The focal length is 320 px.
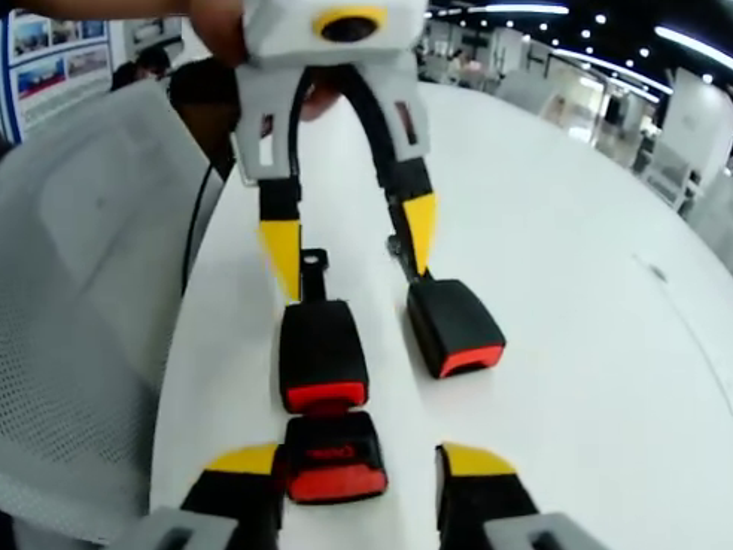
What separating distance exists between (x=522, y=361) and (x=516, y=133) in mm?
807

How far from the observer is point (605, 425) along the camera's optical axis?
6.53 inches

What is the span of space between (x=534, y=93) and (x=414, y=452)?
1.73 meters

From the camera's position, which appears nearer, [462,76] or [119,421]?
[119,421]

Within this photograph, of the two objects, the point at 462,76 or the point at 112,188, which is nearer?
the point at 112,188

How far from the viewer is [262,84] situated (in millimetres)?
131

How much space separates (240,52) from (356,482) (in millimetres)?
217

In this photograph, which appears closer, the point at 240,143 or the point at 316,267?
the point at 240,143

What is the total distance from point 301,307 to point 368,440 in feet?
0.32

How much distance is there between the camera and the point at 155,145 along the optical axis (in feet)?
0.97

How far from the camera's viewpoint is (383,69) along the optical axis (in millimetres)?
143

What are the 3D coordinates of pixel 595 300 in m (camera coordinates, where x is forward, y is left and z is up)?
(0.269, -0.243, -0.019)

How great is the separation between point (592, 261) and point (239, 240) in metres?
0.41

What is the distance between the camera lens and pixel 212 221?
32.6 centimetres

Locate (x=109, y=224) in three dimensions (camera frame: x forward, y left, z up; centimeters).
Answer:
(20.6, 22.3, 5.2)

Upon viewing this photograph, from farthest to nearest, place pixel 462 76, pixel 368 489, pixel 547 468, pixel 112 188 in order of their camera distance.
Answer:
pixel 462 76
pixel 112 188
pixel 547 468
pixel 368 489

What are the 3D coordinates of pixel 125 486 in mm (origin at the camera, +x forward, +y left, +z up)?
(121, 153, -131)

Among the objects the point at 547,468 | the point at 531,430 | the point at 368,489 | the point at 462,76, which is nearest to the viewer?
the point at 368,489

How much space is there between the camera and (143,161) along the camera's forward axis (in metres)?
0.27

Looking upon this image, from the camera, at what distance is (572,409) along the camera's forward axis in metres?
0.18

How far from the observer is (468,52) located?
3909mm

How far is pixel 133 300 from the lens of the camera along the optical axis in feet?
0.71

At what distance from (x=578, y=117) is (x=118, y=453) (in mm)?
5901
